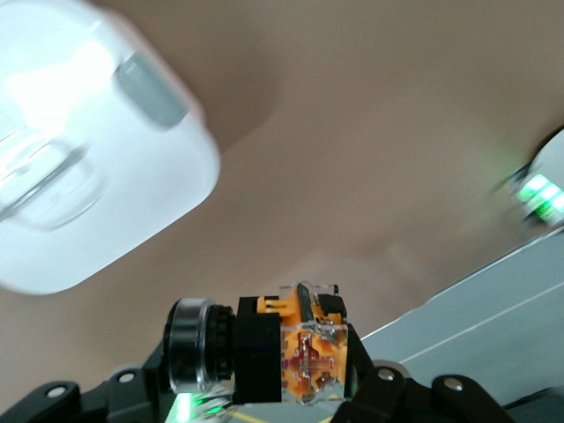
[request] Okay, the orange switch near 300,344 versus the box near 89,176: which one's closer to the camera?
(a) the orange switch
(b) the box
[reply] a
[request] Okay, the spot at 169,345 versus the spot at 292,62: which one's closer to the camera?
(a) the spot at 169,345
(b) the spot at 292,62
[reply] a
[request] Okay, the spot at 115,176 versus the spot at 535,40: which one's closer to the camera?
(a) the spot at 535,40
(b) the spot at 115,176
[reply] b
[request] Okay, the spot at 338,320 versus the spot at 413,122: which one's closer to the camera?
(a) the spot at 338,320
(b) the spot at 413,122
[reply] a
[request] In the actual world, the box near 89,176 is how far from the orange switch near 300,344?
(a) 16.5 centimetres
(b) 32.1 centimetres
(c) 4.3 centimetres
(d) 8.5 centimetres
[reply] b
